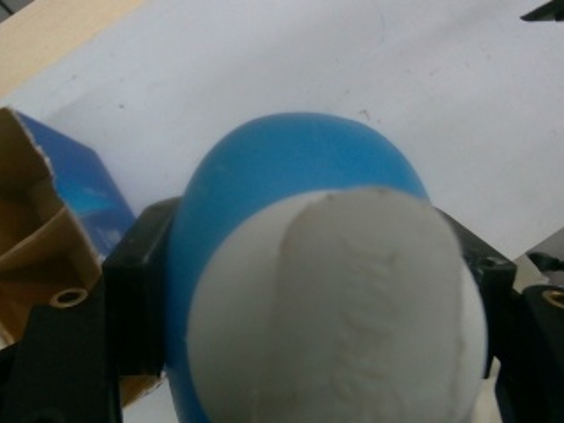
### Is the separation between the surface at (226, 64) and the camera under 200 mm? Return a boolean.
False

### Looking at this photo, what's the depth of the white cap at (337, 309) (mm)? A rough figure will do. Don't guess: give 'absent' if it isn't shown.
~58 mm.

### How far is the surface at (355, 108) from where the picture was taken (mm)? A rough figure will do.
~462 mm.

